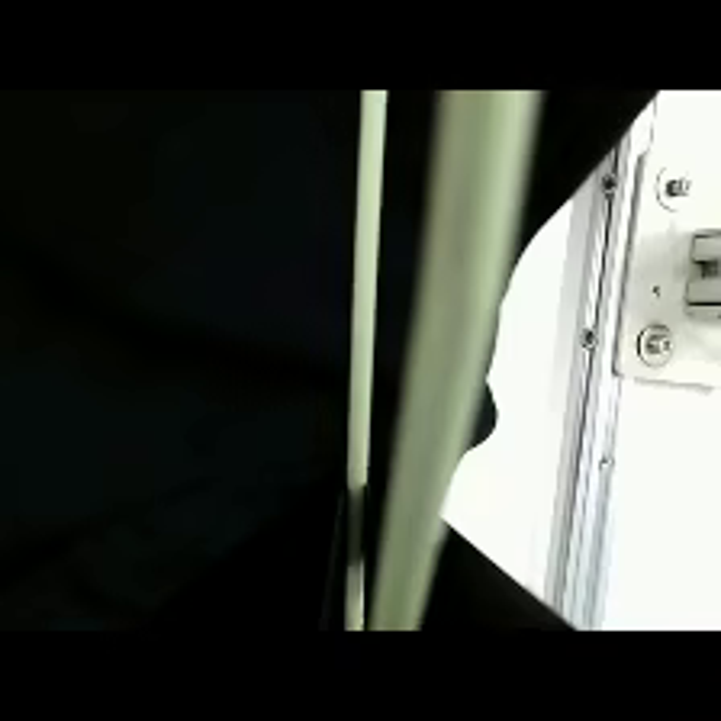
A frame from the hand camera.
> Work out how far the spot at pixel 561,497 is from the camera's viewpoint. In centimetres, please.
34.7 centimetres
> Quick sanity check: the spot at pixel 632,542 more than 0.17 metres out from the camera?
yes
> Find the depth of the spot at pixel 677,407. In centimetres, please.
37.1 centimetres
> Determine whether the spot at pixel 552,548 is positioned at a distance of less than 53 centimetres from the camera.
yes
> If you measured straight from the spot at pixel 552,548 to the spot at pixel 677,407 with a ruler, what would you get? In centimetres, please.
9.5 centimetres
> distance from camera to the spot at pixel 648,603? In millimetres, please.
374 millimetres
